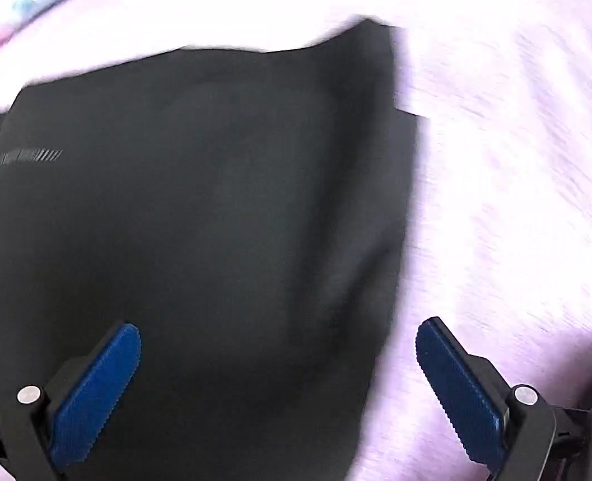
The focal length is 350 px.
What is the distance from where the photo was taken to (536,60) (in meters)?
0.17

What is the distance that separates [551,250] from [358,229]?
0.11m

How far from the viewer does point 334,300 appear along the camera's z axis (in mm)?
169

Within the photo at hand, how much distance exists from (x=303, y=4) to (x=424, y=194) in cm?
22.0

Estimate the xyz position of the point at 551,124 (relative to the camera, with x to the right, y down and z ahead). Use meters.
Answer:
(0.158, -0.070, 0.160)

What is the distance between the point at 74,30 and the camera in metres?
0.42

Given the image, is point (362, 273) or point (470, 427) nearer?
point (470, 427)

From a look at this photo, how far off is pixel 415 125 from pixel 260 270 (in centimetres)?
12.6

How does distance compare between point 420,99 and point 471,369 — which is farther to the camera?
point 420,99

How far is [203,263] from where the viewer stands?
184 millimetres

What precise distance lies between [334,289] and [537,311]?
0.350 feet

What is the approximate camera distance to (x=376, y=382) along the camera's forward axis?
0.15m

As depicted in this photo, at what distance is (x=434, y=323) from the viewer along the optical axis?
102mm

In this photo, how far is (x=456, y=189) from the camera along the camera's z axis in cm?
17.4

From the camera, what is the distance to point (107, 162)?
21.5 cm

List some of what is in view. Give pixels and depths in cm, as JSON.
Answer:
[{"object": "garment", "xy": [185, 245], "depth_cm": 18.8}, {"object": "blanket", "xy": [565, 188], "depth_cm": 15.0}]

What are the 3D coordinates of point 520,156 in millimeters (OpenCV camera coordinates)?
(131, -48, 166)

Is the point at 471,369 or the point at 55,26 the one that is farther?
the point at 55,26
